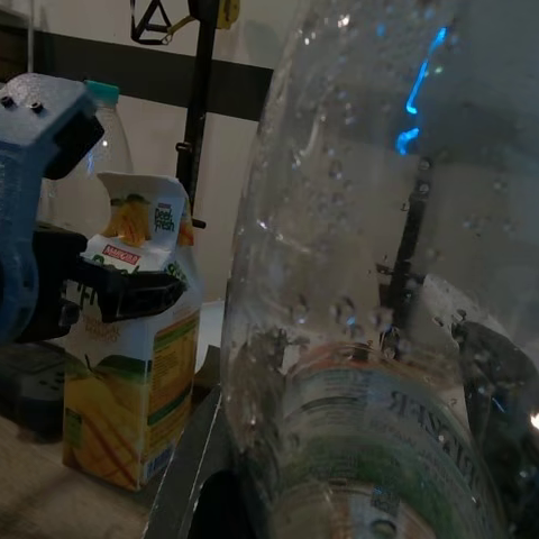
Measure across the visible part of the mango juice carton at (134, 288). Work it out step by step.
True size ≈ 21.9 cm
Edges: (116, 484), (145, 176)
Apparent size = √((145 - 116)² + (484 - 176)²) = 309 px
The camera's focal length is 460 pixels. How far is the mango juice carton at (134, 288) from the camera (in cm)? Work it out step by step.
Depth = focal length · true size / apparent size = 460 · 21.9 / 309 = 32.6 cm
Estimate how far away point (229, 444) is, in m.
0.07
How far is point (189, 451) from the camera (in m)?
0.07
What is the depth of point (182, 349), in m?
0.34
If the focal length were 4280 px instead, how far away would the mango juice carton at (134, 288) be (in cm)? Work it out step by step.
Depth = focal length · true size / apparent size = 4280 · 21.9 / 309 = 303.3 cm
